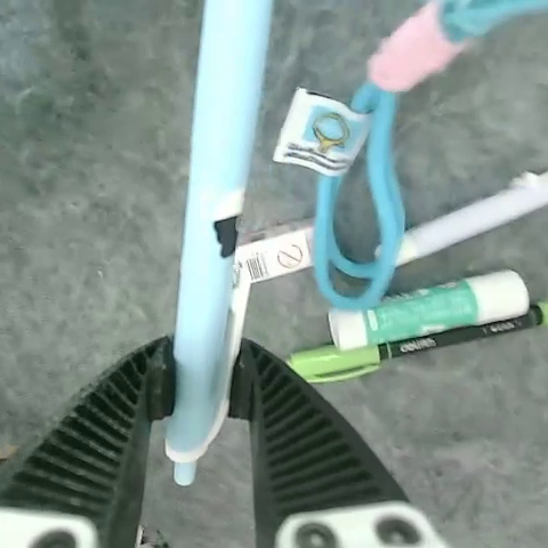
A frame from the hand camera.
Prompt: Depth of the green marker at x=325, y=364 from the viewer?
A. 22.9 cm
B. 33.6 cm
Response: A

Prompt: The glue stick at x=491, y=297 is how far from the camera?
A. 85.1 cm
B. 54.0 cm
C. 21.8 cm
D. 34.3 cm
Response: C

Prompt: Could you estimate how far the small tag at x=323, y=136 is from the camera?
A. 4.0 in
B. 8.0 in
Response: B

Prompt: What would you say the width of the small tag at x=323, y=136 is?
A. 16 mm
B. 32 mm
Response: B

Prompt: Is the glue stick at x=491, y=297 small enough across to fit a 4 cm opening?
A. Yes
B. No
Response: A

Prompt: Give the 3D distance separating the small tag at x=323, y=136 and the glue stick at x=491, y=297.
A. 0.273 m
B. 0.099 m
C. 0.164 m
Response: B

